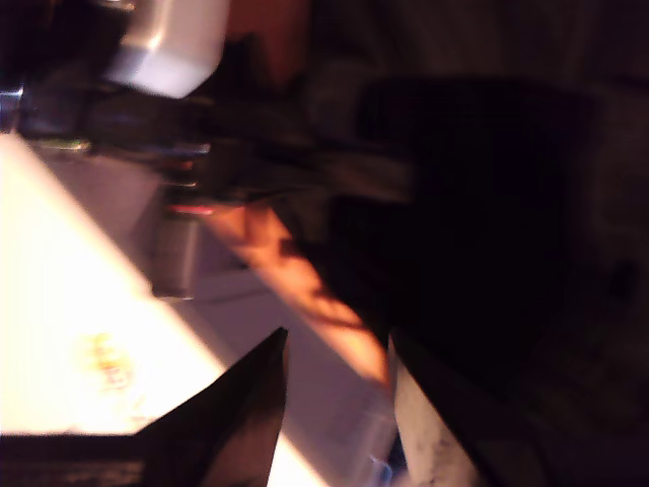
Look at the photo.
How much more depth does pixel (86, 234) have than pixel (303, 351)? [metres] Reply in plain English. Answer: Subtracting the depth of pixel (303, 351) from that of pixel (86, 234) gives 0.05 meters.
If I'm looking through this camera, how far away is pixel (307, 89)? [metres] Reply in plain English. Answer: Pixel (307, 89) lies at roughly 0.29 meters from the camera.
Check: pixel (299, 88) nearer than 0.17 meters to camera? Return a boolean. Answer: False
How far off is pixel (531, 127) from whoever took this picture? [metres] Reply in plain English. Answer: The distance between the lens and pixel (531, 127) is 0.24 meters.
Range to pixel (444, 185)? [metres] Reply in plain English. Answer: The range from the camera to pixel (444, 185) is 0.26 meters.
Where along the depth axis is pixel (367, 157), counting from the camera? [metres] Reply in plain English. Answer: In camera coordinates, pixel (367, 157) has a depth of 0.28 meters.
